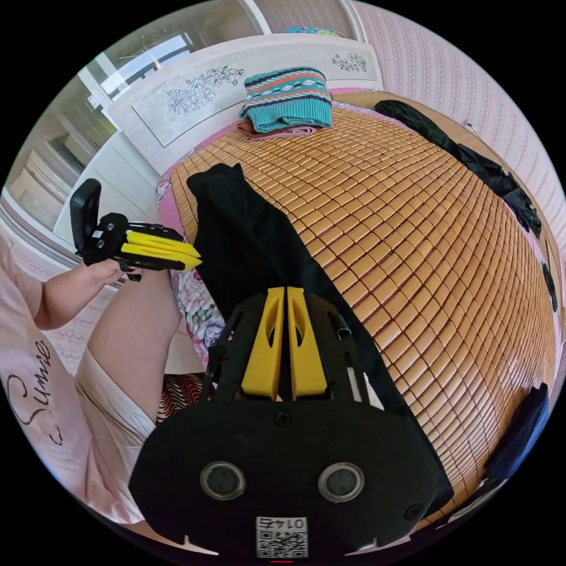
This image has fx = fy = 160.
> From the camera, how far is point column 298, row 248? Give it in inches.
10 inches
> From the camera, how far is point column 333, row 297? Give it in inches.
9 inches
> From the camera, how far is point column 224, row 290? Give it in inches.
10 inches
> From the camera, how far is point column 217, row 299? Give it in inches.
10 inches
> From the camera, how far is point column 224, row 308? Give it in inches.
10 inches
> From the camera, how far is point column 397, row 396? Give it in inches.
6 inches
